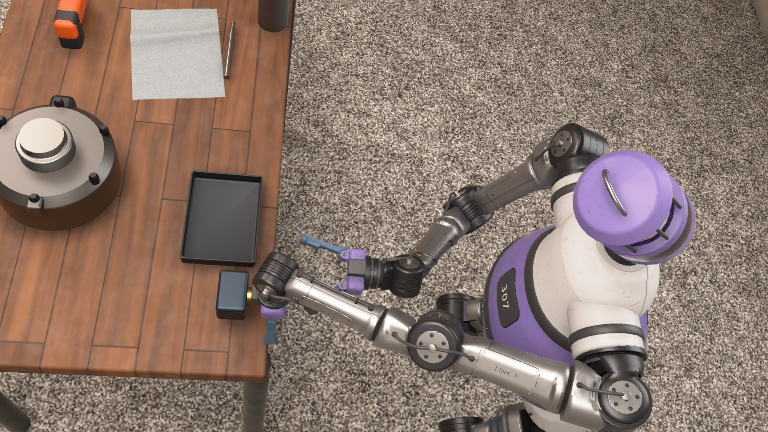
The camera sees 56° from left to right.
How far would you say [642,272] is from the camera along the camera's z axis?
1.284 metres

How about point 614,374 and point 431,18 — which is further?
point 431,18

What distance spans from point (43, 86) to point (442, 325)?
1134 millimetres

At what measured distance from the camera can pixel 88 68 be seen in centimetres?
177.3

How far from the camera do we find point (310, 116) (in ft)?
9.079

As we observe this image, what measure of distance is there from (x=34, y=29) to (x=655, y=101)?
2.405 meters

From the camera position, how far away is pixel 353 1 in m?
3.079

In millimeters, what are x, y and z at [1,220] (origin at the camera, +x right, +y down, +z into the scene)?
(-816, 10, 1557)

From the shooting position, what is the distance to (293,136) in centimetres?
271.2

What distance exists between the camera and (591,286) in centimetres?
128.5

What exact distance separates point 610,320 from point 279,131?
0.915 m

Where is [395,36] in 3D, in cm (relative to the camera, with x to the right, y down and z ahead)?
(4.8, -74.5, 302.8)

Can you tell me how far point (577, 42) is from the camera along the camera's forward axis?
3192mm

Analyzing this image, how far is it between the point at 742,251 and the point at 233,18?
2099mm

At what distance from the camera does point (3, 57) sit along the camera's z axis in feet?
5.731

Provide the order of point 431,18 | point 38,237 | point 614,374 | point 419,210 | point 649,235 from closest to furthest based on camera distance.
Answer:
point 649,235 < point 614,374 < point 38,237 < point 419,210 < point 431,18

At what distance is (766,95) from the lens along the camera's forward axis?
323.9 centimetres

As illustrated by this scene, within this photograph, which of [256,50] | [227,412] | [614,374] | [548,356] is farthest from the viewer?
[227,412]

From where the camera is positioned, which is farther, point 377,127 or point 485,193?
point 377,127

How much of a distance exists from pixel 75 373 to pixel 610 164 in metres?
1.102

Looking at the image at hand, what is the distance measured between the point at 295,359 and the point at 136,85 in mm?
1000

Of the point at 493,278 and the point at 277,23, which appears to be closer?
the point at 493,278

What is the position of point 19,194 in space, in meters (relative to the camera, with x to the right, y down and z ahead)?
(-0.727, -0.043, 1.456)
